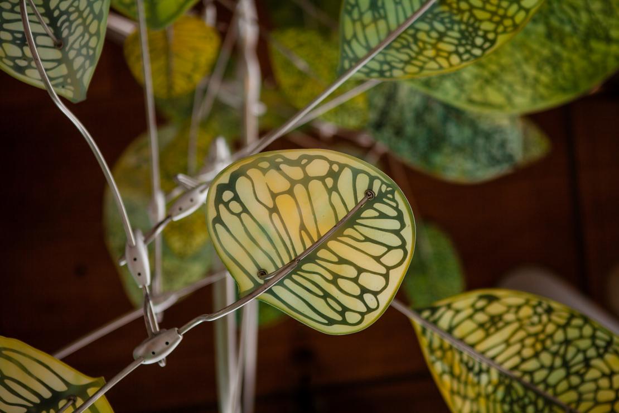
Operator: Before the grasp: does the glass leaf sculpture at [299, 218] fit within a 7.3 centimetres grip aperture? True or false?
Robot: false
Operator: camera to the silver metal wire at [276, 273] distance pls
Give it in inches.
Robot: 15.9 inches
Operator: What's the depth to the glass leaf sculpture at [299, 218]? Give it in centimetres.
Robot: 41.6 centimetres
